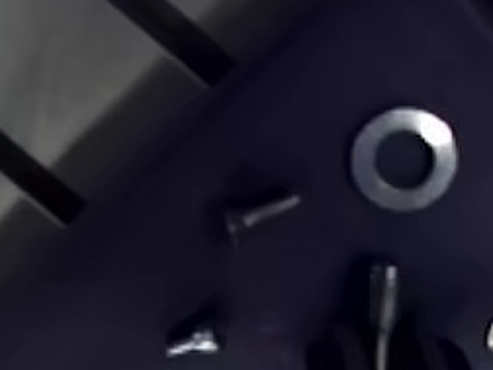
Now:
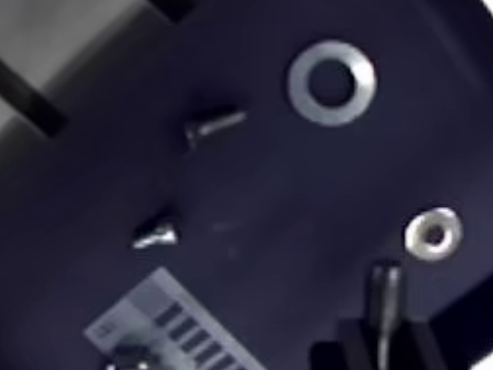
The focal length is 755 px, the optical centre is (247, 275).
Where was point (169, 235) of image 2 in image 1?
[209, 344]
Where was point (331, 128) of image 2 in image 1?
[404, 213]
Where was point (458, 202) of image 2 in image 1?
out of view
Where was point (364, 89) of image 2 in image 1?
[444, 166]
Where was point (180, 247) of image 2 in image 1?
[223, 354]
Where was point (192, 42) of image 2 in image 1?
[233, 111]
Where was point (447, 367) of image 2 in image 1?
on the gripper
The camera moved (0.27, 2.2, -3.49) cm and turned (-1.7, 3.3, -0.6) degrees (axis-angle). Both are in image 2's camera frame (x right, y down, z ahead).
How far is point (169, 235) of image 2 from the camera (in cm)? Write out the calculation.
Same point in image 1: (209, 344)
Lens distortion: small
Corrected for the turn = (209, 344) rotated by (1.7, -3.3, 0.6) degrees = (165, 321)
Parallax in y = 321 - 235 = 86 px
Pixels from centre = 321 - 275 = 46 px
Depth = (focal length × move down - pixels from centre × move ahead) / parallax = (755 × 2.2 - 46 × (-3.49)) / 86 = (1661 - (-160.54)) / 86 = 1821.54 / 86 = 21.2 cm
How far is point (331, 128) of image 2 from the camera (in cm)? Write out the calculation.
Same point in image 1: (404, 213)
Lens distortion: small
Corrected for the turn = (404, 213) rotated by (1.7, -3.3, 0.6) degrees = (360, 193)
Parallax in y = 193 - 128 = 65 px
Pixels from centre = 193 - 275 = -82 px
Depth = (focal length × move down - pixels from centre × move ahead) / parallax = (755 × 2.2 - (-82) × (-3.49)) / 65 = (1661 - 286.18) / 65 = 1374.82 / 65 = 21.2 cm
